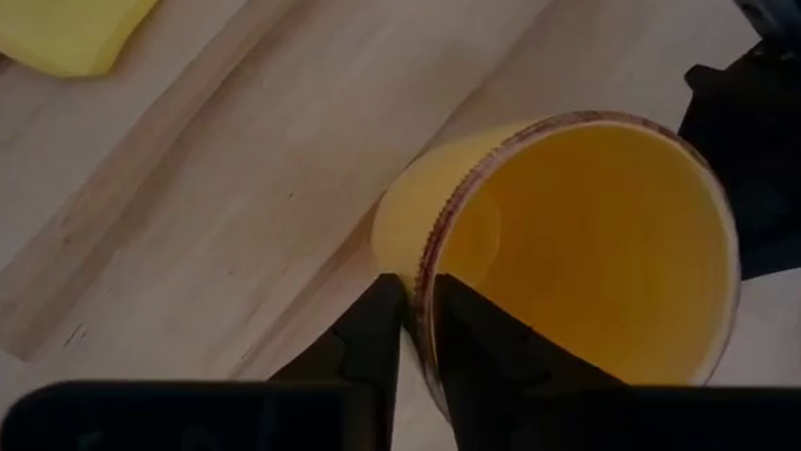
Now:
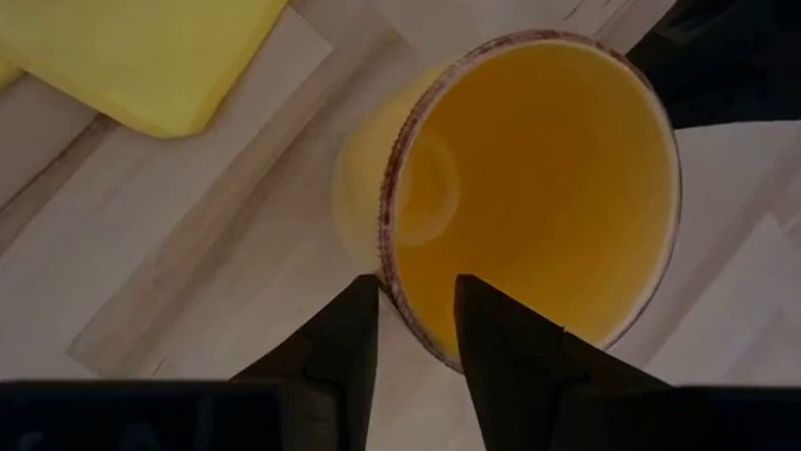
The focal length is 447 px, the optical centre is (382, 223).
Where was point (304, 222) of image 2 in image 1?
[235, 176]
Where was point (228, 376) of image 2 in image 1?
[153, 346]
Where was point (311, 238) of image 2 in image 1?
[244, 194]
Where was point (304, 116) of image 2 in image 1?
[233, 55]
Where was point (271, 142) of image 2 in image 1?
[195, 84]
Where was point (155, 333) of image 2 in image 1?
[67, 299]
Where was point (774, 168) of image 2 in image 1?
hidden
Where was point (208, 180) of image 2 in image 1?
[122, 127]
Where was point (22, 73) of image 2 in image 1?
out of view
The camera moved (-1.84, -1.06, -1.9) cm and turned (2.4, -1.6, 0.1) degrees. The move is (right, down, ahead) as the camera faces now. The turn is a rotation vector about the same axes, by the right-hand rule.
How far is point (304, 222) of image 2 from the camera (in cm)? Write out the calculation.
In image 1: (235, 176)
Lens distortion: small
Without the rotation = (235, 176) rotated by (-2.4, 1.6, -0.1) degrees = (249, 195)
Parallax in x = 249 - 304 = -55 px
Pixels from centre = 249 - 382 = -133 px
Depth = (focal length * move right - pixels from centre * move ahead) / parallax = (447 * (-1.84) - (-133) * (-1.9)) / (-55) = (-822.48 - 252.7) / (-55) = -1075.18 / (-55) = 19.5 cm
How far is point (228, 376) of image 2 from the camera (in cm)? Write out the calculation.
In image 1: (153, 346)
Lens distortion: small
Without the rotation = (153, 346) rotated by (-2.4, 1.6, -0.1) degrees = (166, 365)
Parallax in x = 166 - 228 = -62 px
Pixels from centre = 166 - 382 = -216 px
Depth = (focal length * move right - pixels from centre * move ahead) / parallax = (447 * (-1.84) - (-216) * (-1.9)) / (-62) = (-822.48 - 410.4) / (-62) = -1232.88 / (-62) = 19.9 cm
